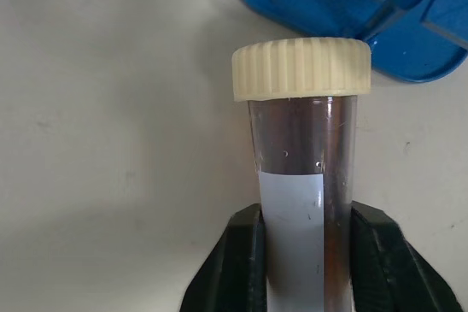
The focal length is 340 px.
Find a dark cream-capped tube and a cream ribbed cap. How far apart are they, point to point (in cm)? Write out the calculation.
Dark cream-capped tube: pixel (301, 85), depth ~ 7.2 cm
Cream ribbed cap: pixel (302, 67), depth ~ 7.1 cm
Gap in the image plane ~ 0.4 cm
Depth gap = 7.2 - 7.1 = 0.1 cm
Distance = sqrt(gap in the image plane**2 + depth gap**2) = sqrt(0.4**2 + 0.1**2) = 0.4 cm
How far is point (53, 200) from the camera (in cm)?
11.1
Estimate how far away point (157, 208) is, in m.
0.111
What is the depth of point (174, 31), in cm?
9.6
